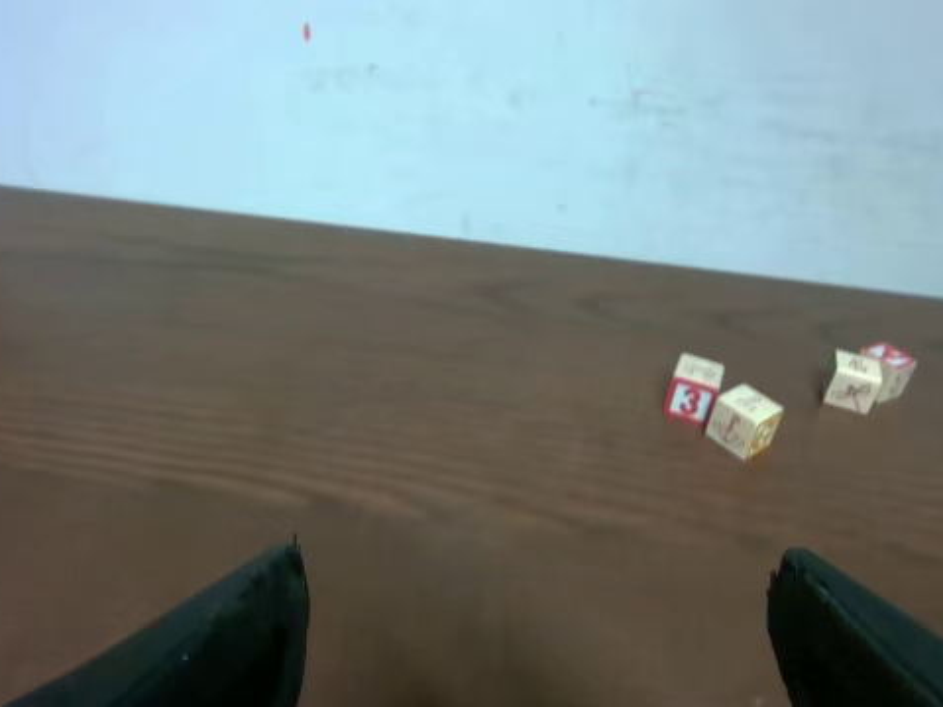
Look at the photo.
- If we only count the gripper's forward direction, how far is the tree cube at (743, 423) from the fingertips? Measure in millimeters. No need to be exact.
- ~251 mm
- Side of the pale end block at (853, 385) with respect to the end effector: left or right?
- Right
- How much further along its pointing direction must the tool tip go to reach the level of the pale end block at (853, 385)? Measure in millimeters. No need to be exact.
- ~308 mm
